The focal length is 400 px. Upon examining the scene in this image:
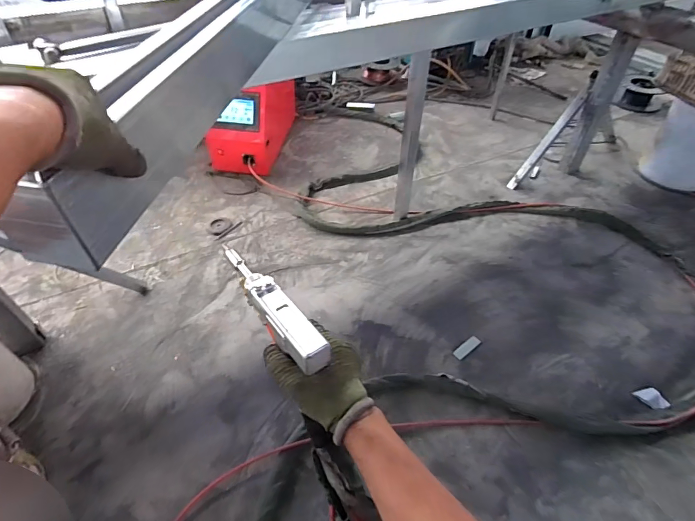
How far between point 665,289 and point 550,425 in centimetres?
72.9

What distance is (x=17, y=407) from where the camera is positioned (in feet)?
3.320

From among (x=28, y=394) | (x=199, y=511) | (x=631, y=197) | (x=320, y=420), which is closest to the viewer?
(x=320, y=420)

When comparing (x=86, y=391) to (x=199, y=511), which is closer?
(x=199, y=511)

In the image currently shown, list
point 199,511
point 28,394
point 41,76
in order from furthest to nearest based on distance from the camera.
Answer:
point 28,394 → point 199,511 → point 41,76

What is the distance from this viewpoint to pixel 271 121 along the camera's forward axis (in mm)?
1695

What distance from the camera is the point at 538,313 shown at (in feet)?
4.063

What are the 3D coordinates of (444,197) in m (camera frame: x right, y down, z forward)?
(0.404, -0.263, 1.675)

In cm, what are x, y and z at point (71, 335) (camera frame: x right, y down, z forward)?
(-84.9, 23.1, 120.1)

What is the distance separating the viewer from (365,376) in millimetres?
1126

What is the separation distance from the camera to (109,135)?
31.9 centimetres

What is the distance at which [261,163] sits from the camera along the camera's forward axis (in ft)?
5.739

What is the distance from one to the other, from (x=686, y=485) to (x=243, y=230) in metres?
1.482

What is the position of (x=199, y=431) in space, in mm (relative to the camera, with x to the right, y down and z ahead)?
(-381, 440, 1002)

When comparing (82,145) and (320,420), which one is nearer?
(82,145)

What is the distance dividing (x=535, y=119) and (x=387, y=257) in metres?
1.376

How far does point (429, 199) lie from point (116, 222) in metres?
1.405

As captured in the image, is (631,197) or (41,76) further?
(631,197)

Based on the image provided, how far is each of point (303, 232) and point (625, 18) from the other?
1.362 meters

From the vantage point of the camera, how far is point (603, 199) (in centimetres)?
172.9

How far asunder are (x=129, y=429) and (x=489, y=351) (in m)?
1.014

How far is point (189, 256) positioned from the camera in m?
1.442

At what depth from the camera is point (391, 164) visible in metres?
1.784
